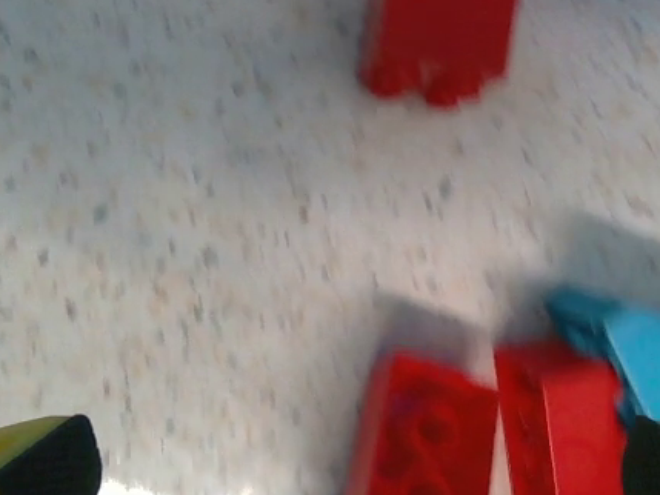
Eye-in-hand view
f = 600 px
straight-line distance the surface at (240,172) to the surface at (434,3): 0.067m
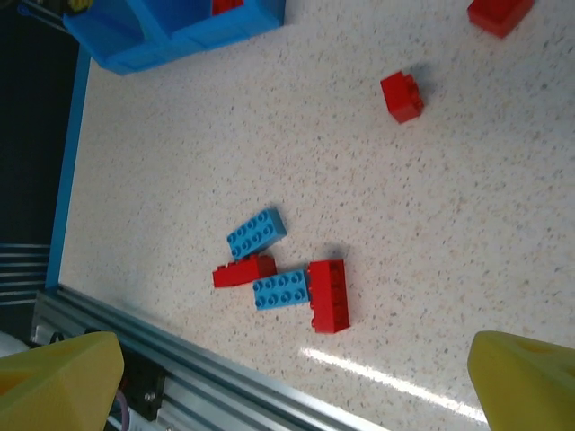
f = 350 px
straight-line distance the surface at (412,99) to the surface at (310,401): 0.294m
